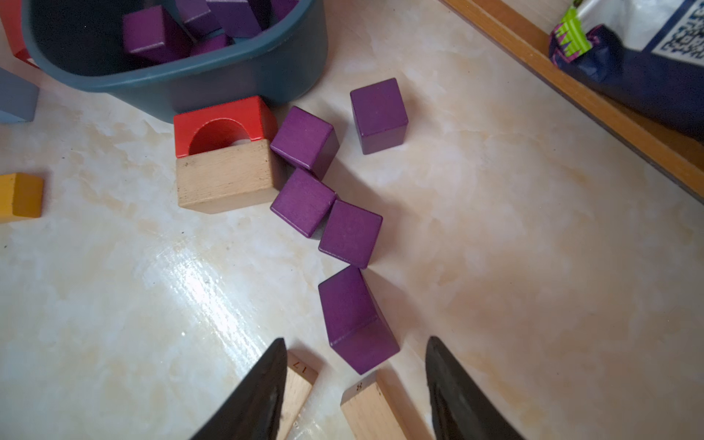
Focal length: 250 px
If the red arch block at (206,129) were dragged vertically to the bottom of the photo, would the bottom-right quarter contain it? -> no
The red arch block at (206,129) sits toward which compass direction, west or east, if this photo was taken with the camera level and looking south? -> east
